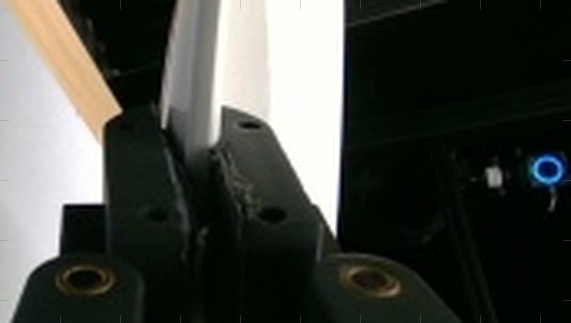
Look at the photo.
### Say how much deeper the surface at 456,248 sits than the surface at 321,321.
158.7 centimeters

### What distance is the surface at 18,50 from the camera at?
33.1 centimeters

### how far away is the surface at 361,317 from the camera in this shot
6.9 centimeters

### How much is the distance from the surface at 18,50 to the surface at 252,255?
28.8 centimeters

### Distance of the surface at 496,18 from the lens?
163.0 centimeters

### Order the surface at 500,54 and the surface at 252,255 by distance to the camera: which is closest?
the surface at 252,255

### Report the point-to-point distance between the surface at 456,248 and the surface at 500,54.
42.5 centimeters

